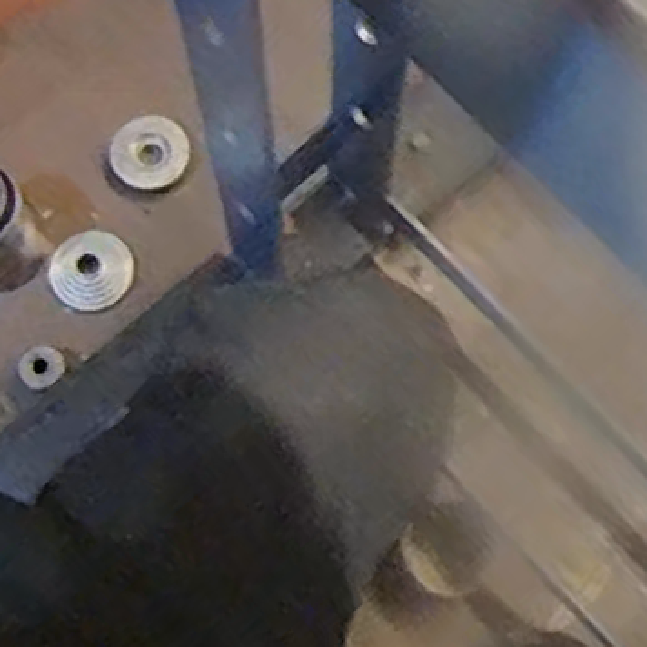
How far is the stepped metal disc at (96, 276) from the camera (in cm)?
98.7
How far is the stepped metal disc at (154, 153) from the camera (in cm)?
101.2
